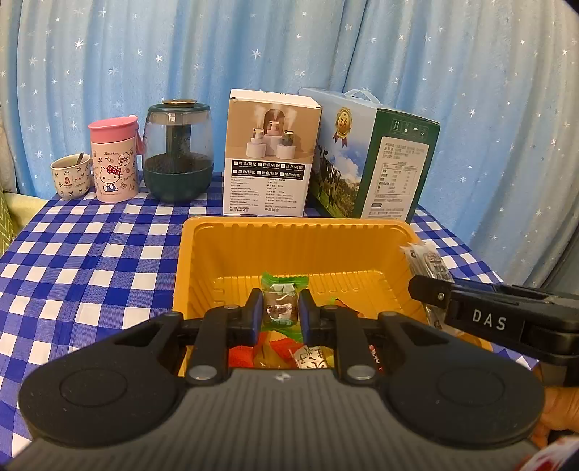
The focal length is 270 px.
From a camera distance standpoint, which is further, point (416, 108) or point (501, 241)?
point (501, 241)

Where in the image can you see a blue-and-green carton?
(373, 162)

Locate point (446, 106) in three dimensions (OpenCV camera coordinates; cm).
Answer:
(44.8, -33.7, 58.7)

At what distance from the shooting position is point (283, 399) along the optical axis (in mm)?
51

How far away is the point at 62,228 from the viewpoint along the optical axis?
12.50 inches

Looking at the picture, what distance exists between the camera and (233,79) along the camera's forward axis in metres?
0.61

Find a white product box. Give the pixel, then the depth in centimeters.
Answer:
[270, 155], 38.5 centimeters

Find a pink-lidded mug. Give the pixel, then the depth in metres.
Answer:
[114, 162], 0.376 metres

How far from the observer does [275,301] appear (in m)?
0.14

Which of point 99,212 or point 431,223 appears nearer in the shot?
point 99,212

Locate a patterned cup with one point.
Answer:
(70,177)

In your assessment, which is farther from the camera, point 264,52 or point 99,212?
point 264,52

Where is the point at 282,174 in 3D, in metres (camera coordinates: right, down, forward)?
(0.000, -0.082, 0.404)

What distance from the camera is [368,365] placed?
0.203 ft

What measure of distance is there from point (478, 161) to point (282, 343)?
80.6 centimetres

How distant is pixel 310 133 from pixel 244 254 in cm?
20.2

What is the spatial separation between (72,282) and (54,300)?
34 mm

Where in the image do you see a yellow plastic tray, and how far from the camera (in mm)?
(224, 231), 275 mm

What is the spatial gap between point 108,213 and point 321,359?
14.89 inches

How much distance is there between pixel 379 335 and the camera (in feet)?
0.29

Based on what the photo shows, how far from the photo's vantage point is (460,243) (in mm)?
441

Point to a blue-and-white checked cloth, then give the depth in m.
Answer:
(91, 261), 0.279 m

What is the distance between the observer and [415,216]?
51.1 cm
